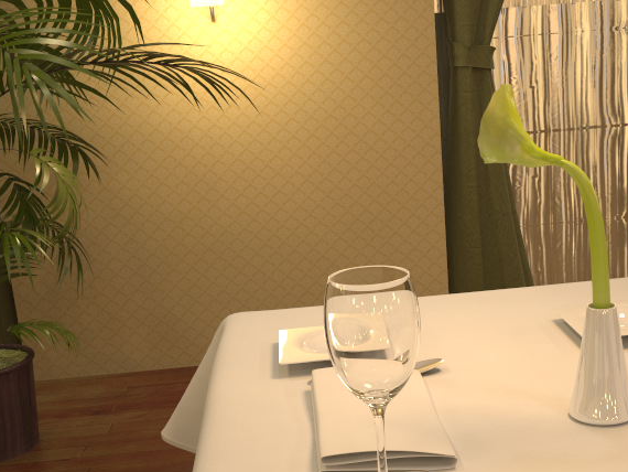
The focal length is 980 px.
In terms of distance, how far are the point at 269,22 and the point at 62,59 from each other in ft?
4.30

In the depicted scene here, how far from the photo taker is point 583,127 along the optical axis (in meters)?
3.86

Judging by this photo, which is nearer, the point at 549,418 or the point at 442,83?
the point at 549,418

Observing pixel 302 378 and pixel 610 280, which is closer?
pixel 302 378

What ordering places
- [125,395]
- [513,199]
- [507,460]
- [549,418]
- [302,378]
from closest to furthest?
1. [507,460]
2. [549,418]
3. [302,378]
4. [125,395]
5. [513,199]

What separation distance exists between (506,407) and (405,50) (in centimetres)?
263

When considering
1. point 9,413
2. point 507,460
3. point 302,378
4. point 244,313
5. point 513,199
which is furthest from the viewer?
point 513,199

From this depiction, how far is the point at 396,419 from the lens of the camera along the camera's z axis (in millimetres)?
1084

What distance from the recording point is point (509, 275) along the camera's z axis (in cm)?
379

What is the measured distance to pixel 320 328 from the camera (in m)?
1.44

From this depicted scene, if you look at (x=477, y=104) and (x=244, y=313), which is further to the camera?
(x=477, y=104)

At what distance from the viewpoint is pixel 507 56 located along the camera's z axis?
3.81m

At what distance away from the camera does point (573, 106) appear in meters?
3.84

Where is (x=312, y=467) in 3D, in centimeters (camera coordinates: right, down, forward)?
(0, 24, 102)

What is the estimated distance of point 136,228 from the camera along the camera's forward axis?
3.69 metres

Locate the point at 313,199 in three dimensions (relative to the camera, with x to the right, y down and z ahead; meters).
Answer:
(0.00, -0.14, 3.70)

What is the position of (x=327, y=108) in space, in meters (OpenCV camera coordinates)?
(0.05, -0.47, 3.63)

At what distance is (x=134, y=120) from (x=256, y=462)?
8.94 ft

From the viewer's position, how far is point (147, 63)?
8.29 ft

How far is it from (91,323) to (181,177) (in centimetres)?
66

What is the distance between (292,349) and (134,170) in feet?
7.94

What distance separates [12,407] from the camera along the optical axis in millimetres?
3032

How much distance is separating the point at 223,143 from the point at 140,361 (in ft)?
2.96
